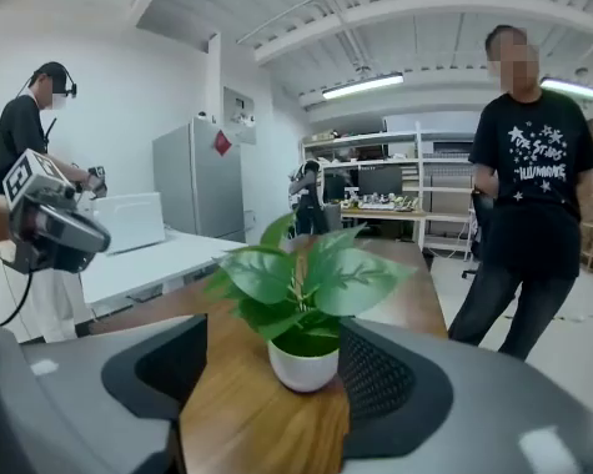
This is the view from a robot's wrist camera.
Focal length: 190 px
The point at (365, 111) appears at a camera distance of 2.95 metres.
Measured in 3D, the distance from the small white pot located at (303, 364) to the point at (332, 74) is 3.53 metres.
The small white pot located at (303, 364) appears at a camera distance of 0.17 metres.
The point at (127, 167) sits 1.07 metres from the camera.
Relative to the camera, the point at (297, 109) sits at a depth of 3.13 metres.
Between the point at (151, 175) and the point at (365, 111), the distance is 3.42 metres.
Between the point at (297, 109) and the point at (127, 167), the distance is 3.07 metres.
